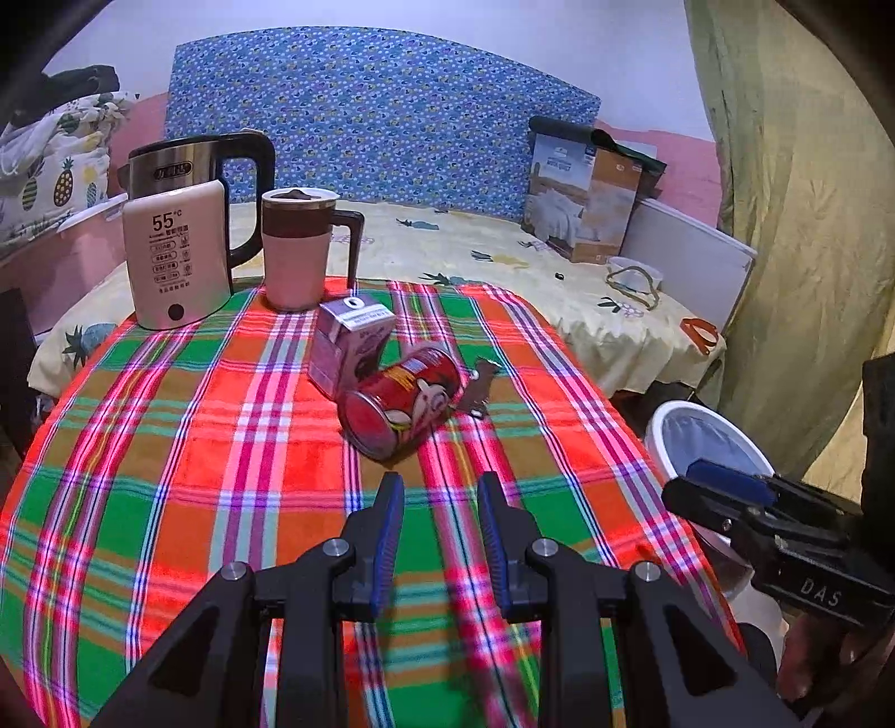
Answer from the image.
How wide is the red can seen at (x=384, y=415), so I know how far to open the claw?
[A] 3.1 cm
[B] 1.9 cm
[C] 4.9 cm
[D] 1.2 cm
[C] 4.9 cm
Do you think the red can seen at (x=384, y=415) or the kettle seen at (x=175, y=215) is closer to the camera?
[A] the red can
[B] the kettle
[A] the red can
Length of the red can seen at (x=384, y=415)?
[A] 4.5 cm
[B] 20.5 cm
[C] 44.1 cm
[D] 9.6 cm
[D] 9.6 cm
